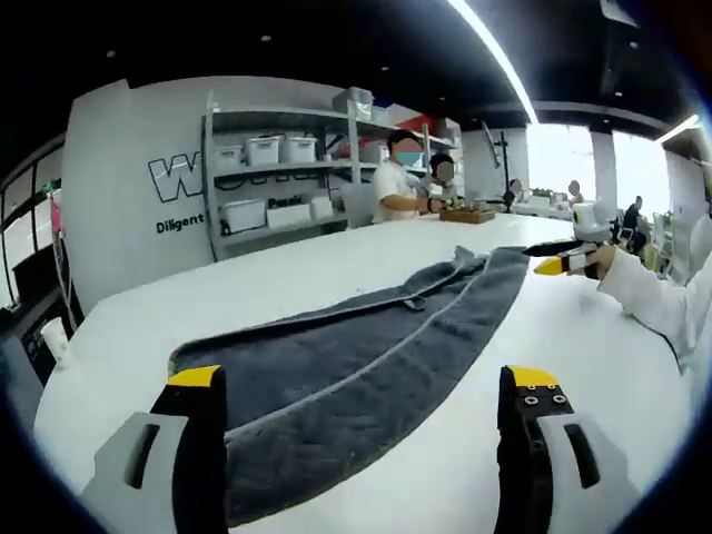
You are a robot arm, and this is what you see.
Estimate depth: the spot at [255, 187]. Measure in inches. Close to 91.5 inches.
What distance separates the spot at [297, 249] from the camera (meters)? Depth: 0.818 meters.
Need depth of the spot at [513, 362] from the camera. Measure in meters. It's about 0.207 meters away.
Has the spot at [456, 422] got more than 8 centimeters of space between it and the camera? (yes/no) Yes
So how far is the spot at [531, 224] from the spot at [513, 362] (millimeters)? Somewhere around 1294 millimeters.
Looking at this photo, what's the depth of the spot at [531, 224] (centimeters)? The spot at [531, 224] sits about 111.9 centimeters away.
